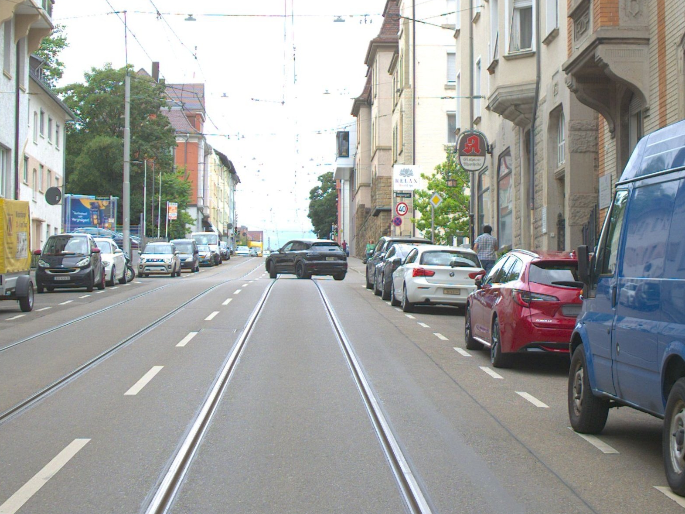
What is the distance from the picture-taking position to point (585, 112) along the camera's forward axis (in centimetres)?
3179

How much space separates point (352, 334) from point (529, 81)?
14746 millimetres

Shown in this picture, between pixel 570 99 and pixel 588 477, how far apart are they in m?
24.7

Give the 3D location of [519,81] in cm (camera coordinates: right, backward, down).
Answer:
(431, -3648, -424)

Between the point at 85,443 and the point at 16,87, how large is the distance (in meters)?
37.1

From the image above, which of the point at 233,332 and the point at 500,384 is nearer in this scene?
the point at 500,384

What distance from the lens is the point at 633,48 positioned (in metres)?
24.7

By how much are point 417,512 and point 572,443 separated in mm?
3261

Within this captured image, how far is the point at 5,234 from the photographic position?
27.5 m

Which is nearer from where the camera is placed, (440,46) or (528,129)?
(528,129)

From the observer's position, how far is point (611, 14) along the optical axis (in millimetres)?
24925

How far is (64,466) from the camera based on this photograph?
9.80m

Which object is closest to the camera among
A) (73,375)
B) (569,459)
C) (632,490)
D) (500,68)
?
(632,490)

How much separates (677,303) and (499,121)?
3637 centimetres

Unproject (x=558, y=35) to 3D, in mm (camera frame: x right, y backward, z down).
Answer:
(5066, -35075, -5142)

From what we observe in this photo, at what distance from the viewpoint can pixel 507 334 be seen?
18.5 metres

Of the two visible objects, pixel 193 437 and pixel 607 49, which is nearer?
pixel 193 437

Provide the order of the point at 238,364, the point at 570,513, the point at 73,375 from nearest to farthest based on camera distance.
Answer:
the point at 570,513
the point at 73,375
the point at 238,364

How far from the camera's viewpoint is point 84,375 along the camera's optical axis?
629 inches

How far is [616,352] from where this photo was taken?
10898mm

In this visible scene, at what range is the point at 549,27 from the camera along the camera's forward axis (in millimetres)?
35977

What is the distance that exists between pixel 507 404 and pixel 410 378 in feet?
7.58

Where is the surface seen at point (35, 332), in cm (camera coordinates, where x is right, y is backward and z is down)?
(-468, -2273, 114)
